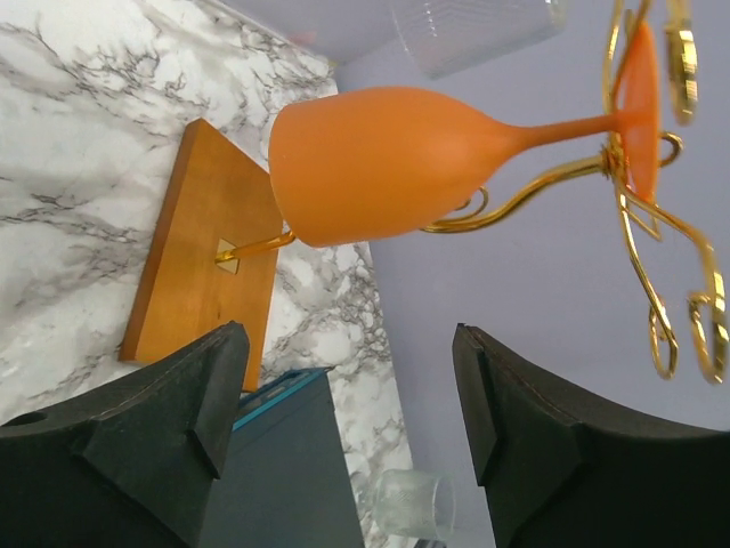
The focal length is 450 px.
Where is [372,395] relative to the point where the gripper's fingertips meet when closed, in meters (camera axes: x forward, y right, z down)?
(0.460, 0.011, 0.139)

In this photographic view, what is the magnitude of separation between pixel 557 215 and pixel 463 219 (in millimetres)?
329

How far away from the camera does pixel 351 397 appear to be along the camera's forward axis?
1.851ft

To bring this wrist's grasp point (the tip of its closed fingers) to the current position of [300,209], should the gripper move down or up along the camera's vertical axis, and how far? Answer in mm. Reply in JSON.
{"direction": "up", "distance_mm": 55}

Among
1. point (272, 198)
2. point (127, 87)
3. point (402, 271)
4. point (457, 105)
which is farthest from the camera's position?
point (402, 271)

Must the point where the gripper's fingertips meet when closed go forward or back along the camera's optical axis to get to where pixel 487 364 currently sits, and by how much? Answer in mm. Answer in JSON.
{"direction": "back", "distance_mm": 38}

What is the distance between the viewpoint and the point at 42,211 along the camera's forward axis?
0.922 ft

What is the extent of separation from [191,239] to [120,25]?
0.178m

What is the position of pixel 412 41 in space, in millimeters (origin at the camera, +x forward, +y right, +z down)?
(224, 22, -120)

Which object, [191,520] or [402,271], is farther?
[402,271]

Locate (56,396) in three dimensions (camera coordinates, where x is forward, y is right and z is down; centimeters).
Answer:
(27.2, -19.2, 7.2)

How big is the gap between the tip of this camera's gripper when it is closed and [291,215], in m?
0.104

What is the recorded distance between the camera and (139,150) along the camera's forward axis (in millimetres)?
349

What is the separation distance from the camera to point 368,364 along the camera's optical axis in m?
0.612

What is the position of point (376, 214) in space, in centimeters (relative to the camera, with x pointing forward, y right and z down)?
(22.3, 0.4, -3.3)

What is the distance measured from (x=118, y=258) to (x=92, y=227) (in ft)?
0.087

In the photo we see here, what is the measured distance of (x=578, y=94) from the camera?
54.2cm

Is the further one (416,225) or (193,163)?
(193,163)

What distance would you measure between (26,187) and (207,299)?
0.457 ft

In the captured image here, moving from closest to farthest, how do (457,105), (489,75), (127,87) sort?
(457,105) < (127,87) < (489,75)

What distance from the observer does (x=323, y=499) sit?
41.4cm

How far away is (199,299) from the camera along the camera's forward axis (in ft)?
1.160

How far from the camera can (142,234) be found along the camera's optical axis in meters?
0.340

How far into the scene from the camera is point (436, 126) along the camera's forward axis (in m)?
0.207

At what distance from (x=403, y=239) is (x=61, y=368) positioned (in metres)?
0.473

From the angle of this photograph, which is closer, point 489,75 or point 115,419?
point 115,419

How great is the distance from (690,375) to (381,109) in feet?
1.718
